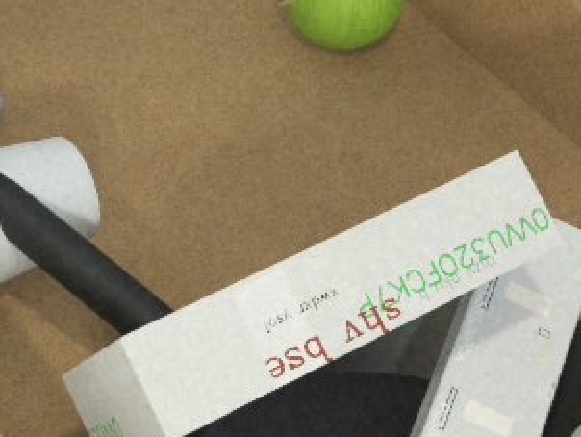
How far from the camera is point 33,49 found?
988 mm

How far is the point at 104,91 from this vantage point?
3.174 ft

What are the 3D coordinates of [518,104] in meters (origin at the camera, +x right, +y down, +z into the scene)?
(0.119, -0.059, 0.998)

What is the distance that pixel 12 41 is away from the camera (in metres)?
0.99

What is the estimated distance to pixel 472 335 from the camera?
753mm

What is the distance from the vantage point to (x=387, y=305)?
0.68 metres

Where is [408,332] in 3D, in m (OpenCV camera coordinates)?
(0.051, 0.049, 0.827)

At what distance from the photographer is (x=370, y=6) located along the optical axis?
97.7 cm

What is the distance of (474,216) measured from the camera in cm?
70.4

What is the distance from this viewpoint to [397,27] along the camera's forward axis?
3.411ft

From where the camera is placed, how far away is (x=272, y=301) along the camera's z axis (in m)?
0.67
